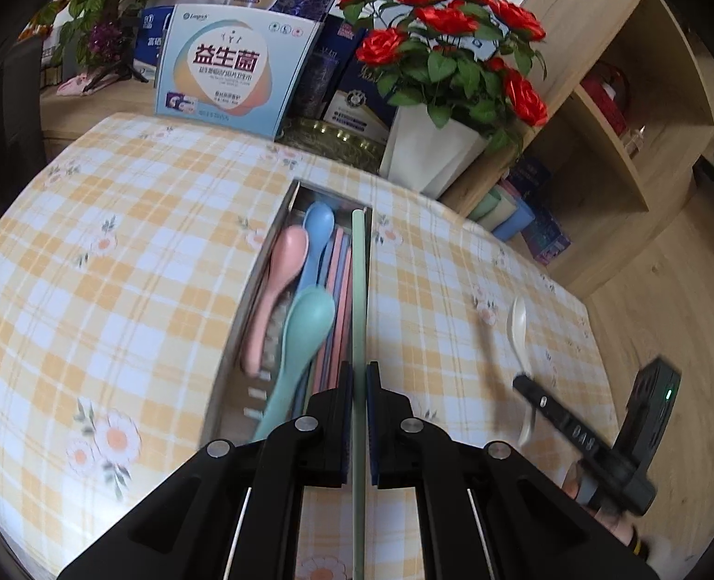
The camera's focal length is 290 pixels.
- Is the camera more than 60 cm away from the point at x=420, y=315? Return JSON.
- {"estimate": false}
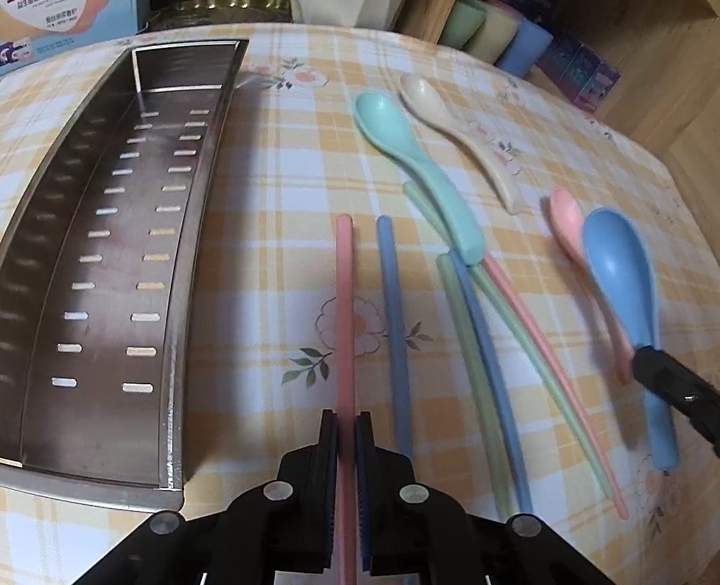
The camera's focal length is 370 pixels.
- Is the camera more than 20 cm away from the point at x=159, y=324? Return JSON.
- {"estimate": false}
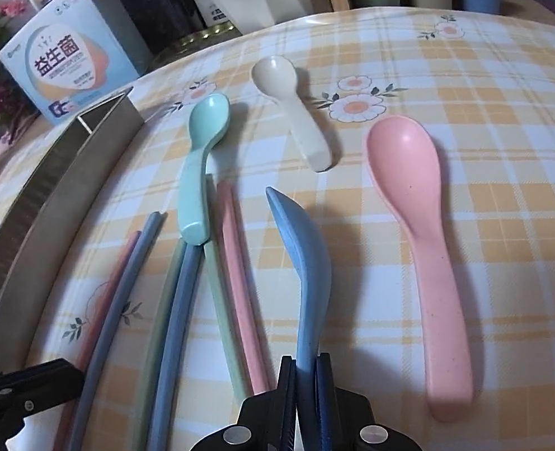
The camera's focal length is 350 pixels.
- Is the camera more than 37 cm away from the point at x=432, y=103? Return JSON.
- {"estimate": false}
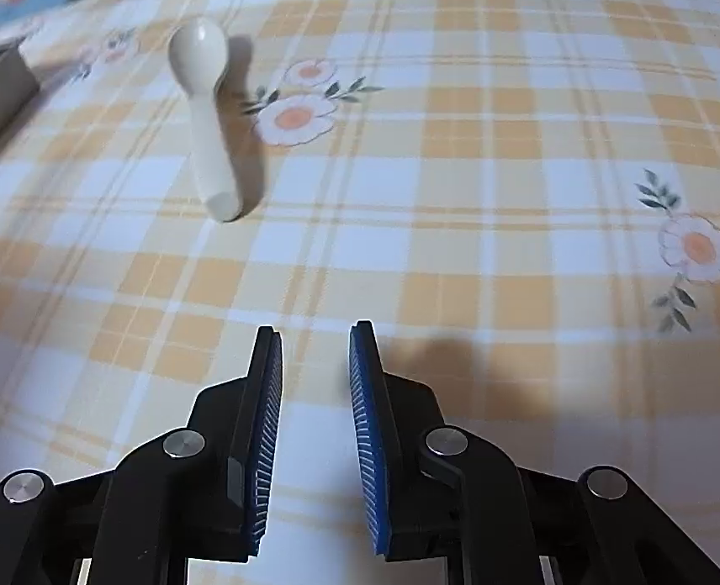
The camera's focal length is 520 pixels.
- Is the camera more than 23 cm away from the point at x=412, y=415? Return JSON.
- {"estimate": false}
